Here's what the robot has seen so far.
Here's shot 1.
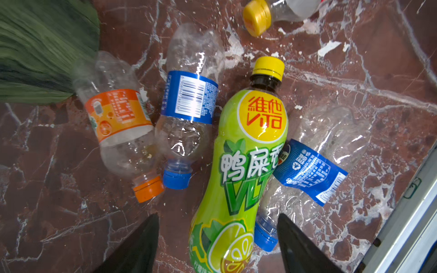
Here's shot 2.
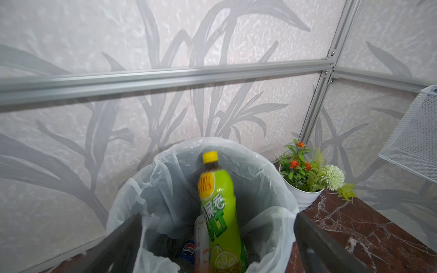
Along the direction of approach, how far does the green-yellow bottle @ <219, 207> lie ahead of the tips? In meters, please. ~0.105 m.
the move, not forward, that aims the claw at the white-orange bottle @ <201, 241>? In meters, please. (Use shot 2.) Left: 0.028 m / down: 0.192 m.
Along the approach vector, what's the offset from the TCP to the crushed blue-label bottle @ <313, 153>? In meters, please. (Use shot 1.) ~0.054 m.
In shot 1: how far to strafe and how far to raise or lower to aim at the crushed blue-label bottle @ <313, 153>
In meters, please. Right: 0.087 m / up: 0.013 m.
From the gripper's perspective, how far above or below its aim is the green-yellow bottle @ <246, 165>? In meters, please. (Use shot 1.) Up: 0.008 m.
